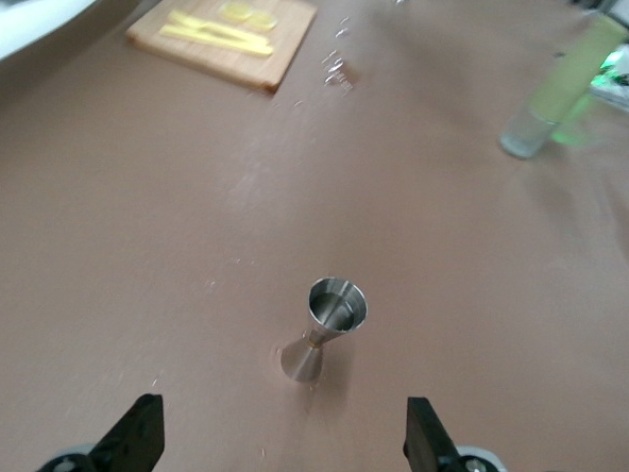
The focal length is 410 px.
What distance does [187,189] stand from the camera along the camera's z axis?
48.9 cm

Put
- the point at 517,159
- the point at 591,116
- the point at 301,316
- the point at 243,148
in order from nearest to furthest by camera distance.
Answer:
the point at 301,316, the point at 243,148, the point at 517,159, the point at 591,116

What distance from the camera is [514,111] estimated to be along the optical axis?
0.865m

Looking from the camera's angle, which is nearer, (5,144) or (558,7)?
(5,144)

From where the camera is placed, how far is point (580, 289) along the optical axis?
1.878 ft

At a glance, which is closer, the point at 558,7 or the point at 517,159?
the point at 517,159

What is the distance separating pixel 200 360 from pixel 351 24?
803 mm

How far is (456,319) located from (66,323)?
0.404m

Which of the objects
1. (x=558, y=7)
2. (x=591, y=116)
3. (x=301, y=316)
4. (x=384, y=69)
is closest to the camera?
(x=301, y=316)

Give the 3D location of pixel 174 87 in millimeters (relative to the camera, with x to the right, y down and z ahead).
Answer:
(-202, -214, 599)

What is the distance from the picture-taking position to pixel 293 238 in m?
0.487

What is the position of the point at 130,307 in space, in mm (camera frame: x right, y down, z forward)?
(-172, 67, 380)

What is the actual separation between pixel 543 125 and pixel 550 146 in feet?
0.462

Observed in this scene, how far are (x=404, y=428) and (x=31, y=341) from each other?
0.337 metres

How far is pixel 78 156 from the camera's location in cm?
47.3

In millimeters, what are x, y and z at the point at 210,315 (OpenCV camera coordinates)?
(-101, 77, 398)

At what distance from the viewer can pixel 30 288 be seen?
0.365 metres

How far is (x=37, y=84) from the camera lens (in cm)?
52.7

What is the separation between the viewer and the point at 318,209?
20.77 inches

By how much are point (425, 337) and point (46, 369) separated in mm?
363

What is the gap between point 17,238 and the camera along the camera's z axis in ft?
1.283

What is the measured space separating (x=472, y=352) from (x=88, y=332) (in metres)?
0.391

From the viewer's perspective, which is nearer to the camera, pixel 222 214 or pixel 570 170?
pixel 222 214
